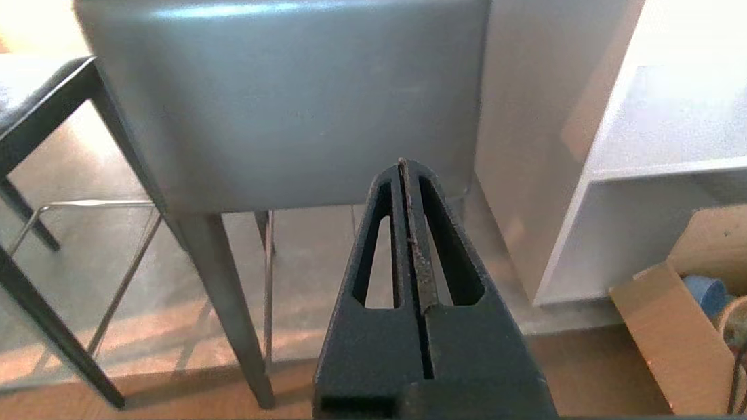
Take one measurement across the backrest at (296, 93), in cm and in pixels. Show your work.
Real size ≈ 35.8 cm
Opposite edges: (115, 103), (480, 83)
Apparent size = √((480 − 115)² + (103 − 83)²) = 366 px
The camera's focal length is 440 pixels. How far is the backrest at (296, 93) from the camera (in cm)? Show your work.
Depth = focal length × real size ÷ apparent size = 440 × 35.8 ÷ 366 = 43.0 cm
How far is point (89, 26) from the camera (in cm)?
37.3
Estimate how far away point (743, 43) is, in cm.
90.9
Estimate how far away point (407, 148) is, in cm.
48.3
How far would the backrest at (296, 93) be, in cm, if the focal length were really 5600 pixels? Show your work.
Depth = focal length × real size ÷ apparent size = 5600 × 35.8 ÷ 366 = 547.8 cm
